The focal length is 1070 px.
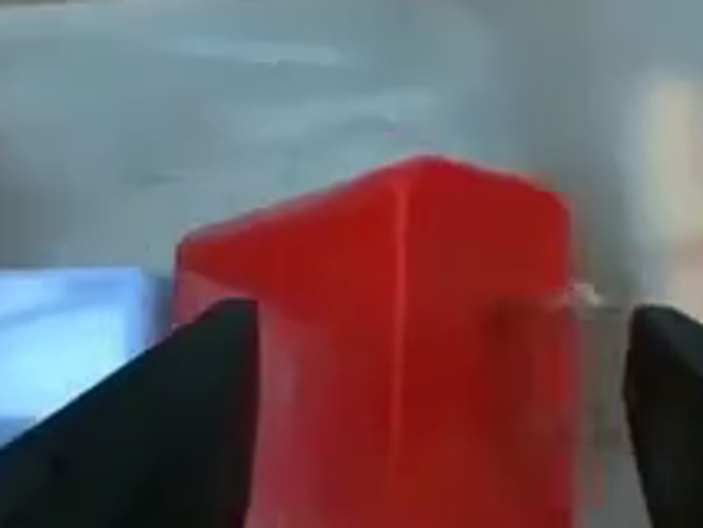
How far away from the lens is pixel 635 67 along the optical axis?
0.476 feet

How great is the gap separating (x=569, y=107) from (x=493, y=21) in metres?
0.025

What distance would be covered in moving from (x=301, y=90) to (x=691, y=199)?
0.073 m

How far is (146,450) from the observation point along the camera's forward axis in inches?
2.87

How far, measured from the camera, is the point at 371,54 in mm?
187

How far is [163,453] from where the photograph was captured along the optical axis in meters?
0.073

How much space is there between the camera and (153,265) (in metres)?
0.181

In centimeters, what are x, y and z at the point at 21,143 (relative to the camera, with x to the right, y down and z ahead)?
(-5.7, -2.1, 18.1)

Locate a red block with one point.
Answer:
(394, 367)

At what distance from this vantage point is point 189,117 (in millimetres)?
184

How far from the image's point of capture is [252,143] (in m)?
0.184

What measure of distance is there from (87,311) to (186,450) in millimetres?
71

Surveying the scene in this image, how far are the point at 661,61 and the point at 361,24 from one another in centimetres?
6.4

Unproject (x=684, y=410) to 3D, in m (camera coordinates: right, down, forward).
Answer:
(0.028, 0.012, 0.092)

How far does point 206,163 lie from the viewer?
18.3 centimetres
